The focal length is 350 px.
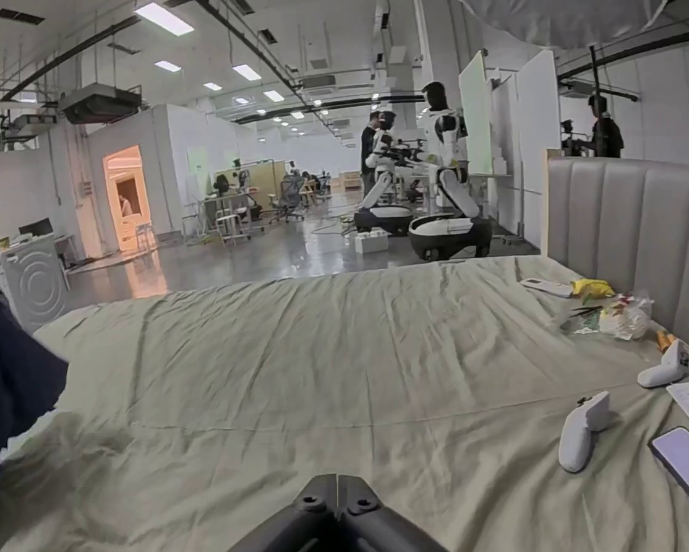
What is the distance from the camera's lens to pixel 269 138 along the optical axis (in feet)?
24.582

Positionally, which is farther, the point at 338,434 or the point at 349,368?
the point at 349,368

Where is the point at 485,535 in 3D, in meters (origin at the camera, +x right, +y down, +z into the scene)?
(0.140, 0.244, 0.256)

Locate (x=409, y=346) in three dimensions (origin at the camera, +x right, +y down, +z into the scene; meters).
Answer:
(0.123, 0.131, 0.648)

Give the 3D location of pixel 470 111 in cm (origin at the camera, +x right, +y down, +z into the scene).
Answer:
(154.6, -209.6, 395.4)

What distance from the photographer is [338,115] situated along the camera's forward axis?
7406mm

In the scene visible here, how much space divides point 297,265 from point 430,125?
75.03 inches

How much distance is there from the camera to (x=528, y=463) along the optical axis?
13.18 inches

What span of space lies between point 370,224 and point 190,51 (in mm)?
6356

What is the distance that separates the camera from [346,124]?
7450 millimetres

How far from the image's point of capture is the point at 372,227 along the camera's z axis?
4.193 m

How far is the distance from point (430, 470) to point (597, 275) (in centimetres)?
80.0

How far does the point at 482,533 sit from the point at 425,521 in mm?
61

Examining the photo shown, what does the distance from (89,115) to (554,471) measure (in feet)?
27.773

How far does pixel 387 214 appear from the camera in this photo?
4.143 m

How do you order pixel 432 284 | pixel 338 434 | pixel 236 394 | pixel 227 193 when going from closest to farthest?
pixel 338 434 → pixel 236 394 → pixel 432 284 → pixel 227 193

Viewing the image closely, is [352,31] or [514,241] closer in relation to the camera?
[514,241]

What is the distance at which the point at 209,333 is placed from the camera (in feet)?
2.648

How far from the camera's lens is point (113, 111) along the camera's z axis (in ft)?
19.583

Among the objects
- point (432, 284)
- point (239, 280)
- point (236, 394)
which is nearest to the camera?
point (236, 394)

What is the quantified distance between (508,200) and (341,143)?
184.73 inches

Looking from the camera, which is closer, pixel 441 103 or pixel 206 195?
pixel 441 103

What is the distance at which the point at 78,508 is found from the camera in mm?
296
